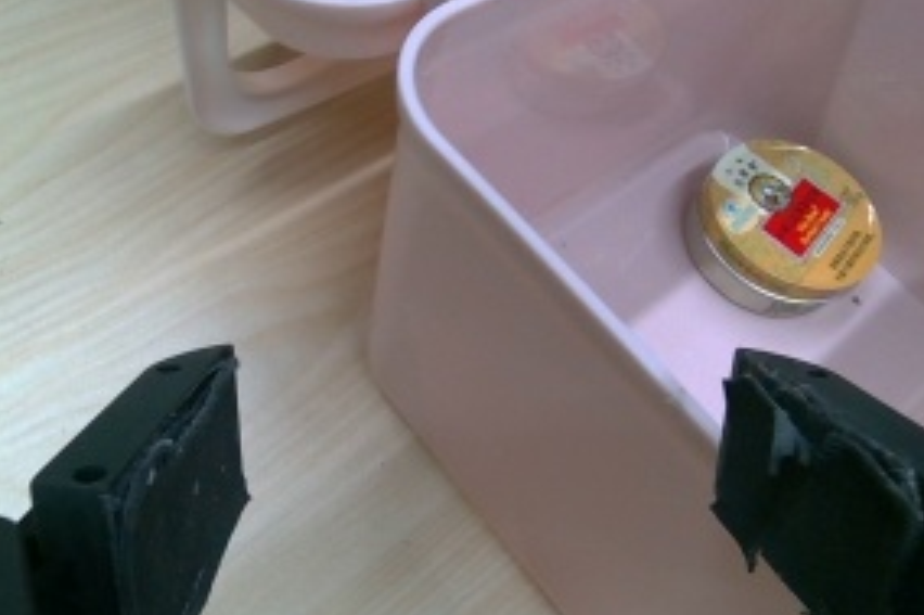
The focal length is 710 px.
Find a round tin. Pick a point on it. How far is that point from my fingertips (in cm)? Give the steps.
Where the fingertips would meet: at (487, 398), depth: about 11.2 cm
Round tin: at (785, 232), depth: about 26.1 cm
Forward = object depth - fingertip depth = 26.1 - 11.2 = 14.9 cm
Right of the fingertips: about 12.6 cm
Down from the fingertips: about -5.3 cm
Distance = sqrt(forward^2 + right^2 + down^2) = sqrt(14.9^2 + 12.6^2 + (-5.3)^2) = 20.2 cm
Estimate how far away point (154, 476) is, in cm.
7.1
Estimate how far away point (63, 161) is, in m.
0.259
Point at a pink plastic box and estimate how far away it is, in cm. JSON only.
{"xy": [587, 76], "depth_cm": 20.5}
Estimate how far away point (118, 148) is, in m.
0.265
